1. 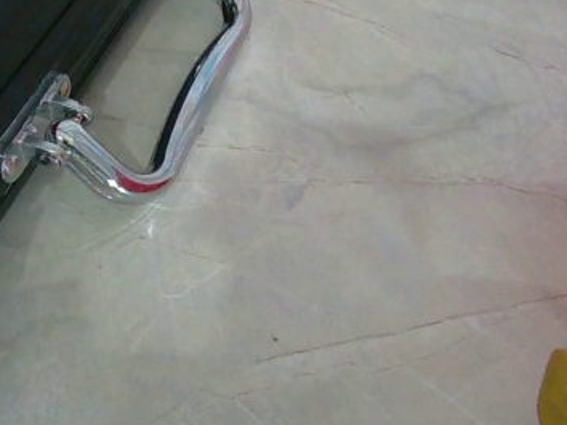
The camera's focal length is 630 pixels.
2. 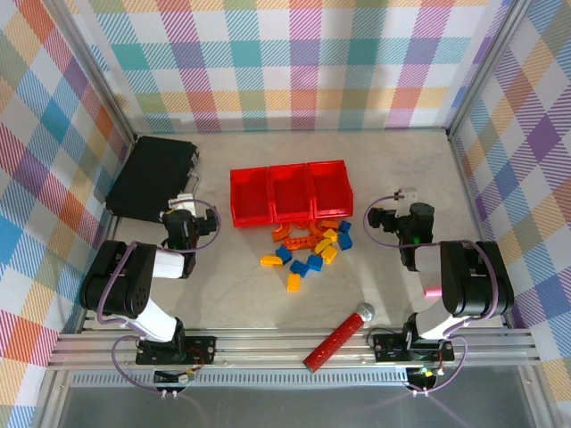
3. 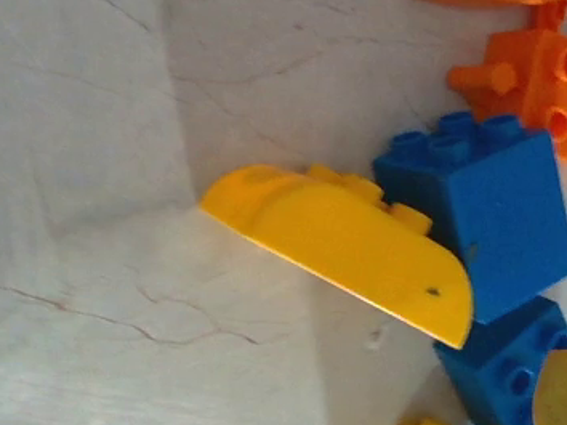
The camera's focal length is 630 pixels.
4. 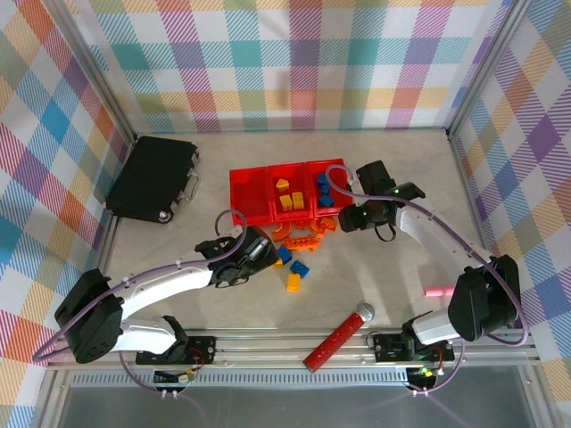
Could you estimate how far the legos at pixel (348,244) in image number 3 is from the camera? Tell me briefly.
5.4 in, roughly.
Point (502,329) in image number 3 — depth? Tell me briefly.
Close to 7.3 in.
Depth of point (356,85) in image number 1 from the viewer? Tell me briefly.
Approximately 8.6 in.
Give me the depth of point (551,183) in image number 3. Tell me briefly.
6.3 in from the camera.
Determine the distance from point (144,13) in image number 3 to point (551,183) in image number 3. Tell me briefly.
Around 4.2 in, point to point.
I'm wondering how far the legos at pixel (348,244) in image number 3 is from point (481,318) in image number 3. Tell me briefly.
Roughly 1.7 in in a straight line.
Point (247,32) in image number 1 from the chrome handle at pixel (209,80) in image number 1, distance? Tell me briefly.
That's roughly 1.3 in.
